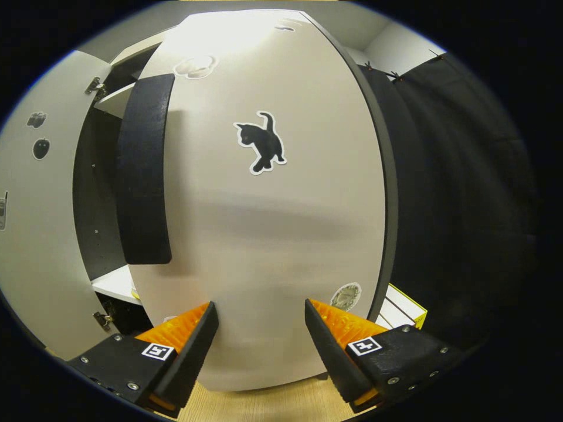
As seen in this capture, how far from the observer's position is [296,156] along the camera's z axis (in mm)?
151

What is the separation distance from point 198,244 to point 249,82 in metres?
0.170

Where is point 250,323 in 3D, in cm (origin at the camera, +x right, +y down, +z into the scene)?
(-2.6, 12.0, 14.5)

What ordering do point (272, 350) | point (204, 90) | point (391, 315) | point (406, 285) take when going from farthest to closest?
point (406, 285), point (391, 315), point (272, 350), point (204, 90)

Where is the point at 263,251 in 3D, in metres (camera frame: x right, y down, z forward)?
(-0.014, 0.037, 0.146)

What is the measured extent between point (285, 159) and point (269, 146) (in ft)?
0.060

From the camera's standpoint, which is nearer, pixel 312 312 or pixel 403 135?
pixel 312 312

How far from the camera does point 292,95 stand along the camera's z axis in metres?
0.148

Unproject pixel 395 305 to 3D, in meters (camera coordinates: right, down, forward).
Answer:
(0.249, 0.218, 0.293)

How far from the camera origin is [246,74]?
133 millimetres

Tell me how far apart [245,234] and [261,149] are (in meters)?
0.077

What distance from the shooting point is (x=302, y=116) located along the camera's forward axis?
0.151 metres

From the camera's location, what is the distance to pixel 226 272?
0.137 meters

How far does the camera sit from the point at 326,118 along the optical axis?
0.159 meters

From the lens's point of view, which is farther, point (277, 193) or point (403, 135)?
point (403, 135)

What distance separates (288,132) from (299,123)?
0.016 metres

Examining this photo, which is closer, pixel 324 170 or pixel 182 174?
pixel 182 174

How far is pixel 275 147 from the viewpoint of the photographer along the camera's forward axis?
0.145 meters

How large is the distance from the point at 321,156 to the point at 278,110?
6.0cm

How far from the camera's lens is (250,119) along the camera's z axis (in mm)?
137

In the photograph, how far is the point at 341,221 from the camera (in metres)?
0.167

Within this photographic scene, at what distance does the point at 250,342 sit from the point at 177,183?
0.607 feet

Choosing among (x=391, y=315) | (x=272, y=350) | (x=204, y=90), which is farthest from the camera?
(x=391, y=315)
